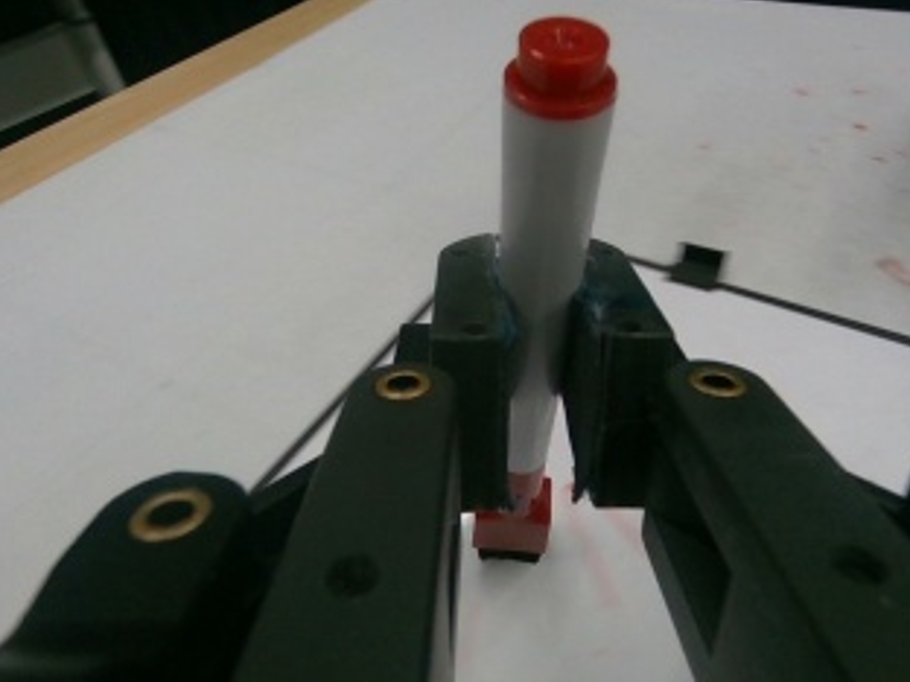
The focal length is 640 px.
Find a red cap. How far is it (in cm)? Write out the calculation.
Position in the image: (558, 74)
Edge pixels: (508, 68), (611, 68)
Apparent size = 611 - 508 = 103 px
Actual size ≈ 1.2 cm
Depth = focal length · actual size / apparent size = 640 · 1.2 / 103 = 7.5 cm
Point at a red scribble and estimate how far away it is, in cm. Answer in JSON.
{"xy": [891, 266], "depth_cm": 21.7}
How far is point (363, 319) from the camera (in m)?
0.212
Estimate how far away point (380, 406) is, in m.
0.073
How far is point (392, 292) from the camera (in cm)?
22.1
